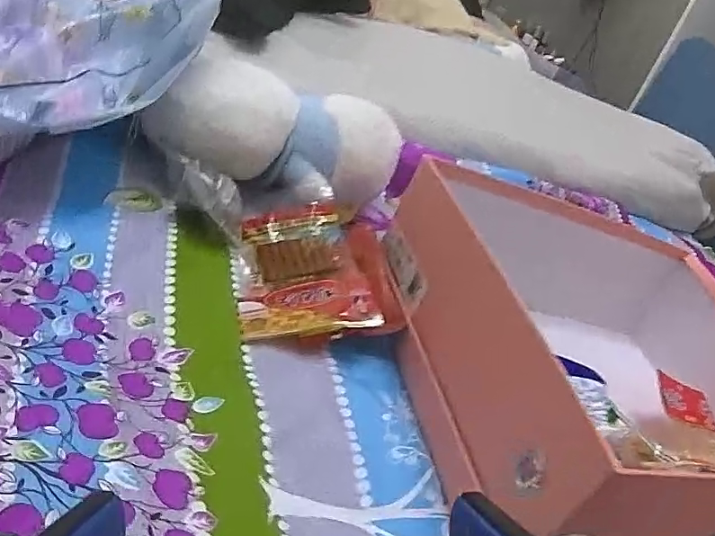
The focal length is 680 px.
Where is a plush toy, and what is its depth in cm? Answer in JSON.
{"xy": [228, 112], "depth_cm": 50.2}
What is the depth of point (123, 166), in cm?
54.1
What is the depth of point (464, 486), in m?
0.377
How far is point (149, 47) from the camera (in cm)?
48.3
